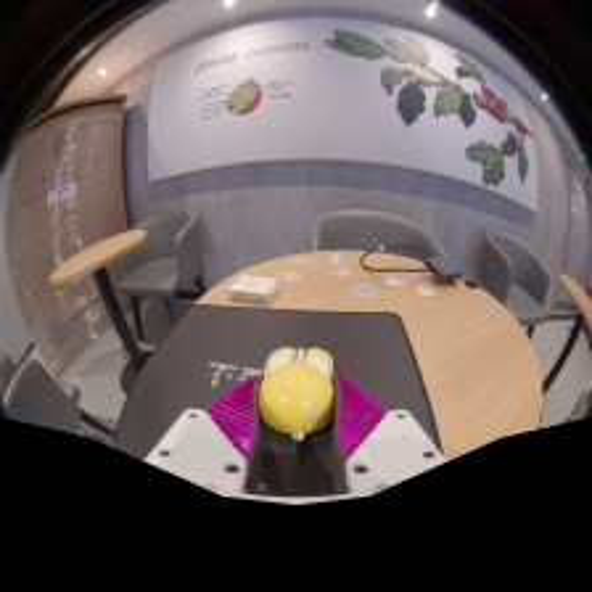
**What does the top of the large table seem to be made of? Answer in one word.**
Wood

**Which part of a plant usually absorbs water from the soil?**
The roots

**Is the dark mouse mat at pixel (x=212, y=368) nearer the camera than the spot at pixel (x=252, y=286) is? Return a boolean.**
true

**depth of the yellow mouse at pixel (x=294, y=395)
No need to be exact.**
5 inches

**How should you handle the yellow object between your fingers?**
Grip it gently but securely, and lower it slowly so it doesn't drop.

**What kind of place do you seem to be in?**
A café-style seating area

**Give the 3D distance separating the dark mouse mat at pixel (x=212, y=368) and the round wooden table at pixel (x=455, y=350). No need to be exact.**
11 inches

